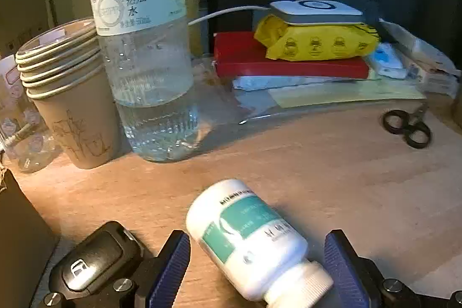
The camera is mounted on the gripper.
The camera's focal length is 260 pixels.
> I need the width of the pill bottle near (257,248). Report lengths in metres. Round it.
0.04 metres
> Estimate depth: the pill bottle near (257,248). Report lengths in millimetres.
108 millimetres
